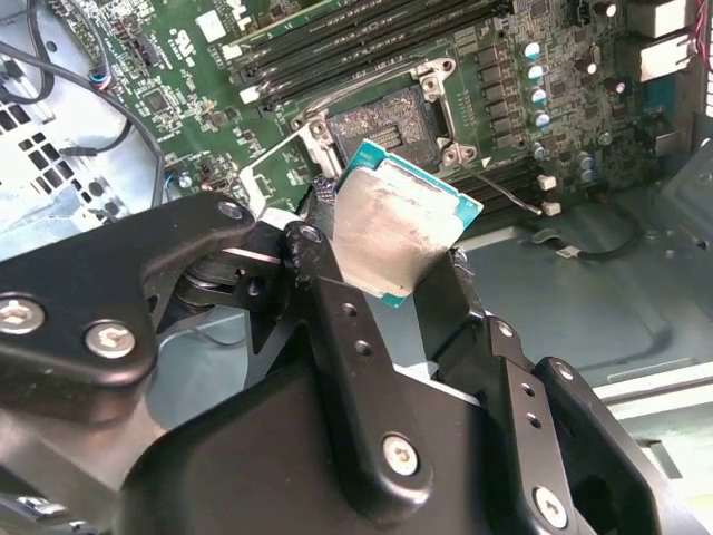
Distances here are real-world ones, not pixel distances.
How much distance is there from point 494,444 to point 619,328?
17.8cm

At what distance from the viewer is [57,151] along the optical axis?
28.8 centimetres

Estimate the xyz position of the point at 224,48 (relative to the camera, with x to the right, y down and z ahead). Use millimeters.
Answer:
(-68, -113, 229)

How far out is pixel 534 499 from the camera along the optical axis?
0.067 metres

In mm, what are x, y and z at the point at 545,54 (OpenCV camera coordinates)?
(107, -119, 246)

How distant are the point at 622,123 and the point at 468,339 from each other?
22.6 centimetres

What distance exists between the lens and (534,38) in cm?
24.1

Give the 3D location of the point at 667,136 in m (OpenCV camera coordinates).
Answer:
(0.178, -0.073, 0.247)

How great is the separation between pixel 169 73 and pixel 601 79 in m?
0.250

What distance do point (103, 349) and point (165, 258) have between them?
2.5cm

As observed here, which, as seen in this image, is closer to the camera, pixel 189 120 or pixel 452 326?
pixel 452 326

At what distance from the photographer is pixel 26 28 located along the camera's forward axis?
0.239m

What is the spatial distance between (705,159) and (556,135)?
3.07 inches

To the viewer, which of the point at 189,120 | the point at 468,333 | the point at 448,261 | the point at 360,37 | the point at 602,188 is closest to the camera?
the point at 468,333

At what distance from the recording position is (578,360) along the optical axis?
0.711 ft

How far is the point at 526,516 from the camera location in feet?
0.209

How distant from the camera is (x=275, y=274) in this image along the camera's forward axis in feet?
0.356

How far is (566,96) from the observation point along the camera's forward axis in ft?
0.851

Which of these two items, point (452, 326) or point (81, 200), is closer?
point (452, 326)

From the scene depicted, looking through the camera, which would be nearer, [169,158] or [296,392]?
[296,392]

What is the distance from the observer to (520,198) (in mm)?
296

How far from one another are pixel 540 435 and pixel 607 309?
180 millimetres

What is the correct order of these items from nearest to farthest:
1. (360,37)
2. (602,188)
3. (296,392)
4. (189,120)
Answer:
(296,392), (360,37), (189,120), (602,188)
